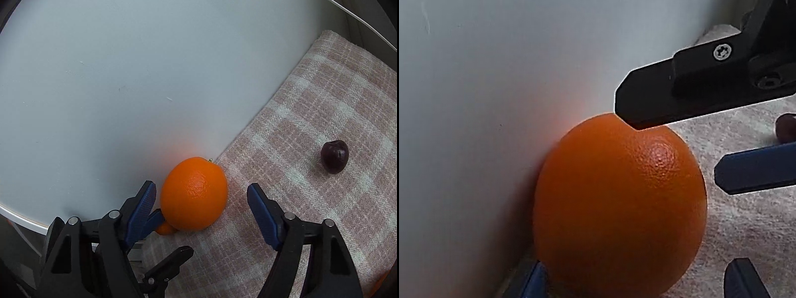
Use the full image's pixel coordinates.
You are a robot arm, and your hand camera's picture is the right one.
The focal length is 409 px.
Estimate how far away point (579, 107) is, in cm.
16.5
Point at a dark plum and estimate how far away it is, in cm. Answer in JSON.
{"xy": [793, 124], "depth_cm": 22.6}
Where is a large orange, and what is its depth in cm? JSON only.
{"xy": [620, 209], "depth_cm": 12.5}
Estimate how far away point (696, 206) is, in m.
0.137
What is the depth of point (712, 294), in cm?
15.6
